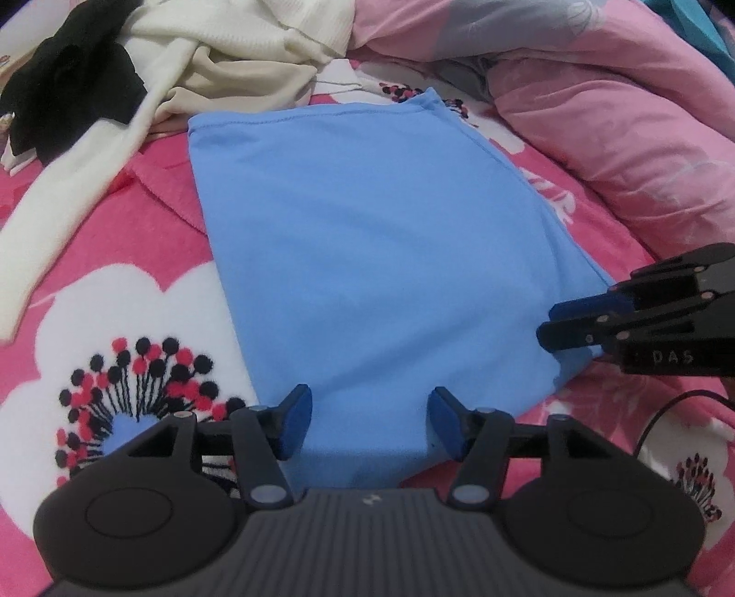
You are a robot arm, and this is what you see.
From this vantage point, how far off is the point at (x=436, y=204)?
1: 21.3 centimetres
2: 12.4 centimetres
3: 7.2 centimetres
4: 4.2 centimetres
1
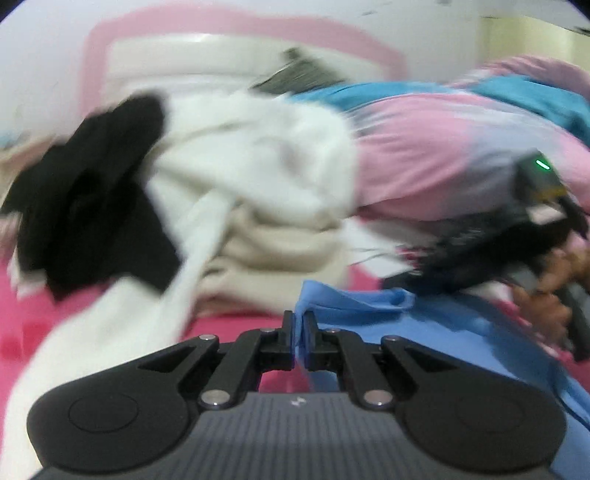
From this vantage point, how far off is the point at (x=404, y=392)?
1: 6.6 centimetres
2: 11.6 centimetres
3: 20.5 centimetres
1
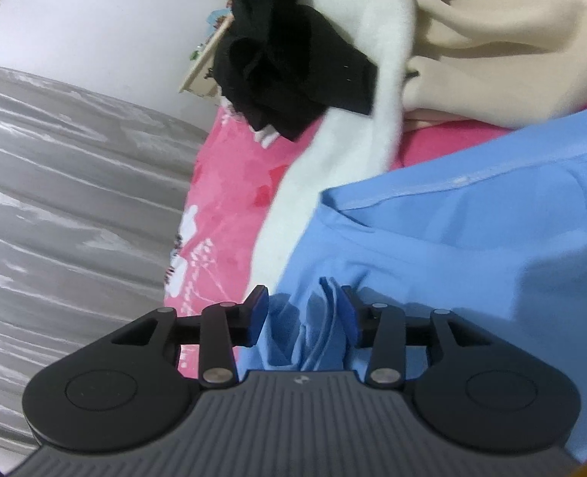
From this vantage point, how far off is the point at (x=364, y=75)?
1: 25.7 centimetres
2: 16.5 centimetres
2
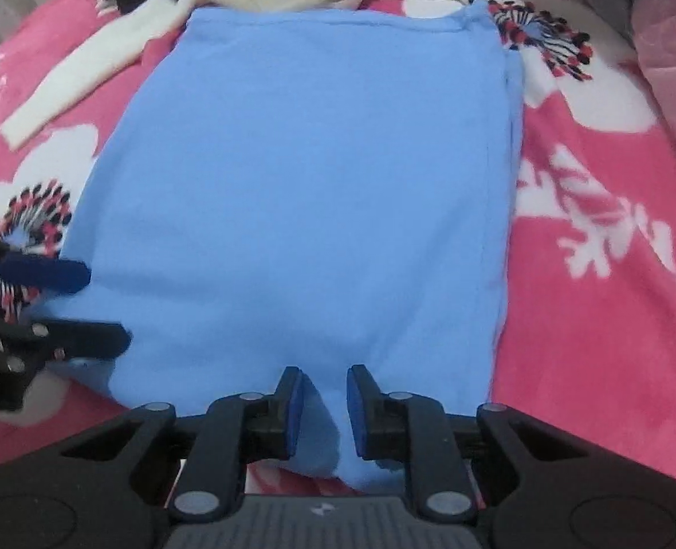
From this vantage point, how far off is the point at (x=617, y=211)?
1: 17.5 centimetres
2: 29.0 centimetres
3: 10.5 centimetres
1
